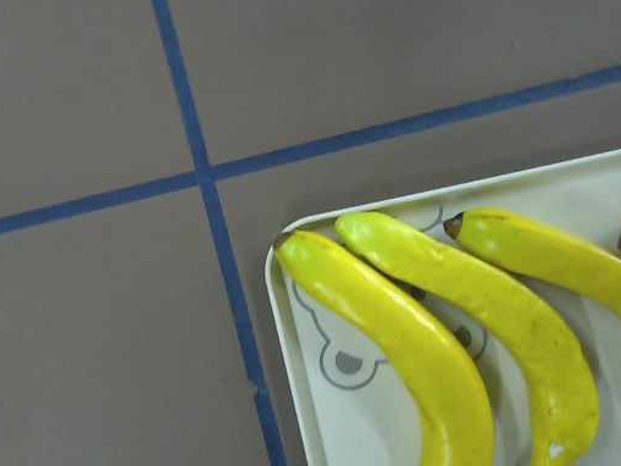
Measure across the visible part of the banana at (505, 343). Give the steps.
Actual size ≈ 16.3 cm
Edge pixels: (403, 222), (591, 444)
Apparent size = sqrt((591 - 403)^2 + (444 - 222)^2) = 291 px
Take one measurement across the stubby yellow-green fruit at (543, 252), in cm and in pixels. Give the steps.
Actual size ≈ 3.0 cm
Edge pixels: (534, 276), (555, 226)
Apparent size = sqrt((555 - 534)^2 + (276 - 226)^2) = 54 px
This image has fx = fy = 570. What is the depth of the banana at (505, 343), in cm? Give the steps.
Distance from the camera = focal length * actual size / apparent size = 570 * 16.3 / 291 = 31.9 cm
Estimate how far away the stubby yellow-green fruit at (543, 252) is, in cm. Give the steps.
Distance from the camera = focal length * actual size / apparent size = 570 * 3.0 / 54 = 31.7 cm
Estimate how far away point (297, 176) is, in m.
0.35
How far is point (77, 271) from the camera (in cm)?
35.7
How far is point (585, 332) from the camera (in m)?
0.34
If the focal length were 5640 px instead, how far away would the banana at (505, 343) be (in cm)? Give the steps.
Distance from the camera = focal length * actual size / apparent size = 5640 * 16.3 / 291 = 315.9 cm
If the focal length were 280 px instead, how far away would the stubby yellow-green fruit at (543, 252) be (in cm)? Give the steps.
Distance from the camera = focal length * actual size / apparent size = 280 * 3.0 / 54 = 15.6 cm
